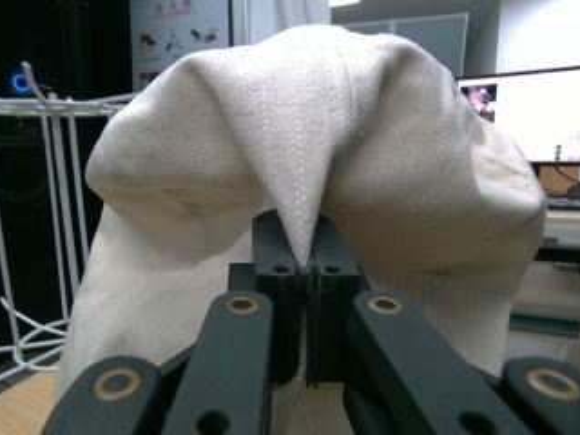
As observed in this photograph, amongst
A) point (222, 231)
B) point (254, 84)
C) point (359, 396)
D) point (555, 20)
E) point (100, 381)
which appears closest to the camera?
point (100, 381)

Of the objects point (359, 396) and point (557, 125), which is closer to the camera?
point (359, 396)

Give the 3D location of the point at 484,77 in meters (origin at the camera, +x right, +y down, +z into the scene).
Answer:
(0.750, -0.545, 1.590)

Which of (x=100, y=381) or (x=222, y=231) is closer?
(x=100, y=381)

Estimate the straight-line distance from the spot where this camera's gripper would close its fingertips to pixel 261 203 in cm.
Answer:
2.1

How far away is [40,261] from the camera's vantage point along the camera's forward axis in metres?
1.44

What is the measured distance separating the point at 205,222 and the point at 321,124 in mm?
60

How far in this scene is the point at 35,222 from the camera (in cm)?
139.7

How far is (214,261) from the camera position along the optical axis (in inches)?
5.18

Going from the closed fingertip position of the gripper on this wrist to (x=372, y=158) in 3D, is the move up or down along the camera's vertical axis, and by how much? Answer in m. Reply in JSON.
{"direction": "up", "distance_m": 0.023}

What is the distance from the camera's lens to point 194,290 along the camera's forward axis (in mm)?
125

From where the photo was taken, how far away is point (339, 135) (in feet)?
0.32

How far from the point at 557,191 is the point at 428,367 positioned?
6.587 feet

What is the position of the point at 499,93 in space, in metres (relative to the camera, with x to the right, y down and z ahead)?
(0.795, -0.475, 1.572)

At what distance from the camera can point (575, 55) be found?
303.4cm

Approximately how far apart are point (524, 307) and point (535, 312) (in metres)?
0.04

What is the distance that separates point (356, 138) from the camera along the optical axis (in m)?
0.11

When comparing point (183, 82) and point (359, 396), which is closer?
point (359, 396)

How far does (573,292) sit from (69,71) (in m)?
1.89

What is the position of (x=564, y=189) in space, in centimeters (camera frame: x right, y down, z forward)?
(115.2, -11.9, 176.1)

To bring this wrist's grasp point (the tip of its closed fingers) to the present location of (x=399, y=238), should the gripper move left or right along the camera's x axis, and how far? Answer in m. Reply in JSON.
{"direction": "right", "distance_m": 0.036}

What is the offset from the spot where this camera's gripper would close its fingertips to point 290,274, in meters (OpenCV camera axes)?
(0.001, 0.005, -0.031)

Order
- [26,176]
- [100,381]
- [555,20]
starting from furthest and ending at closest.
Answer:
[555,20], [26,176], [100,381]

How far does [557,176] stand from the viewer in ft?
5.72

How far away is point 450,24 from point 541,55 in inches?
70.03

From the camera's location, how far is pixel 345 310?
81mm

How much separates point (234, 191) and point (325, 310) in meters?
0.06
